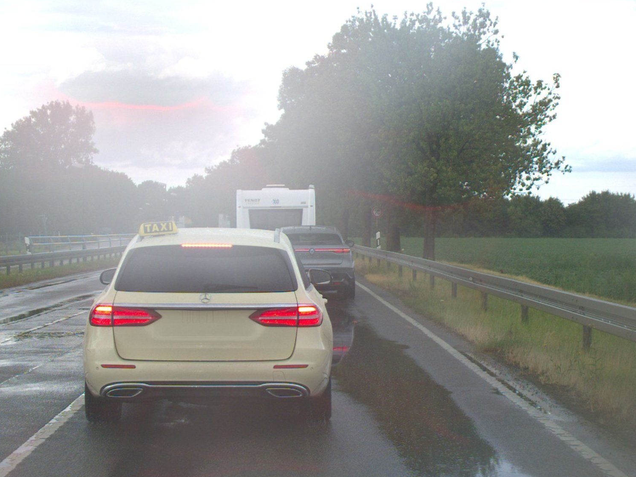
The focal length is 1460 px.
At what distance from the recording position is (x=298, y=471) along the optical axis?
9561mm

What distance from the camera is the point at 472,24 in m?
64.2

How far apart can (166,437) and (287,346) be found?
40.4 inches

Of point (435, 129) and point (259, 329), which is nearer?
point (259, 329)

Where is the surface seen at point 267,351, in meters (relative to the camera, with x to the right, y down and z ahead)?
(-0.35, 0.77, 9.92)

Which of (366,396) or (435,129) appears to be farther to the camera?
(435,129)

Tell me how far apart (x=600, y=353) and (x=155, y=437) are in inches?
281

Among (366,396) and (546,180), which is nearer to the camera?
(366,396)

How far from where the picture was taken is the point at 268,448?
9.86 metres

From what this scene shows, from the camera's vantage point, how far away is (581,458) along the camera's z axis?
9348 mm

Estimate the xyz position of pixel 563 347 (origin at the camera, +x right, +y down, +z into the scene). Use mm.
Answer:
(2779, 1227, 16490)

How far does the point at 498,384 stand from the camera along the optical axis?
45.6ft

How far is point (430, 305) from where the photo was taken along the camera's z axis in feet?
84.0

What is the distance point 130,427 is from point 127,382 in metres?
0.43

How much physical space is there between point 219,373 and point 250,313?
1.50 ft

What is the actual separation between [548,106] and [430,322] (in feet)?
127

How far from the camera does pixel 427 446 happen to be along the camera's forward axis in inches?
389

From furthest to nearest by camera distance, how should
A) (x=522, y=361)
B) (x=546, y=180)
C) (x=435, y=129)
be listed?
(x=546, y=180), (x=435, y=129), (x=522, y=361)

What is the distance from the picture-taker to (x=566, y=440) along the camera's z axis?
10358 mm

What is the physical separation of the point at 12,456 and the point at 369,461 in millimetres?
2336

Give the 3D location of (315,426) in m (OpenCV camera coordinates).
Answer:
(-0.02, 1.35, 10.55)

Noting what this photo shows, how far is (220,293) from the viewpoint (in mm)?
9905

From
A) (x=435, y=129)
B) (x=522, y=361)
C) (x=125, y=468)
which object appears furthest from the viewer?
(x=435, y=129)
